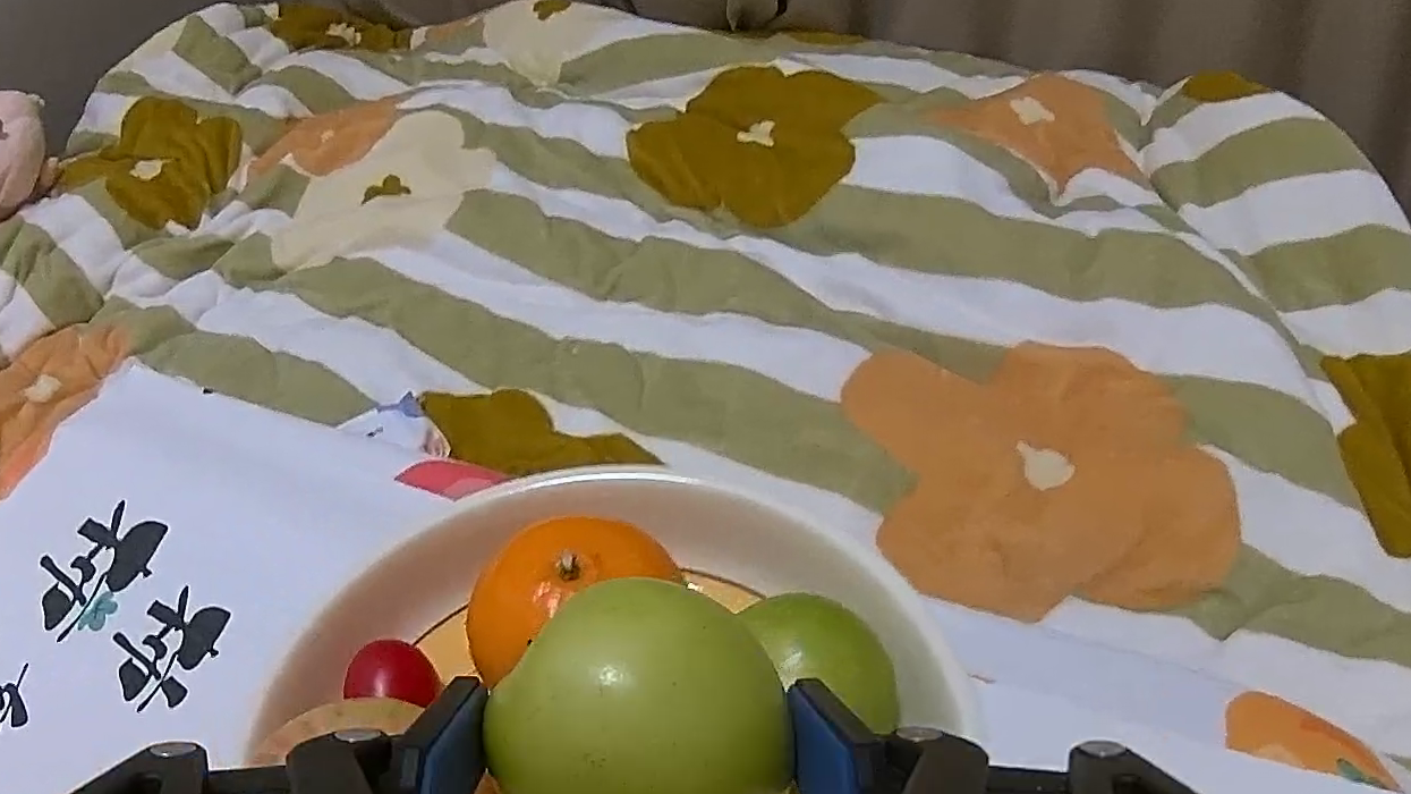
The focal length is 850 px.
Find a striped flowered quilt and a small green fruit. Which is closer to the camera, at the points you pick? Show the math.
Striped flowered quilt: pixel (732, 309), depth ≈ 64.8 cm
Small green fruit: pixel (829, 643), depth ≈ 19.4 cm
Compare the depths: 19.4 < 64.8
Closer to the camera: small green fruit
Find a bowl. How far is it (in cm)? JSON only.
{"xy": [914, 615], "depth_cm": 21.4}
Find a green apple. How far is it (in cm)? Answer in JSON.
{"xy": [638, 734], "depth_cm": 11.5}
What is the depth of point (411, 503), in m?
0.319
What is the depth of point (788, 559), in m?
0.244
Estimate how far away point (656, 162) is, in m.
0.805
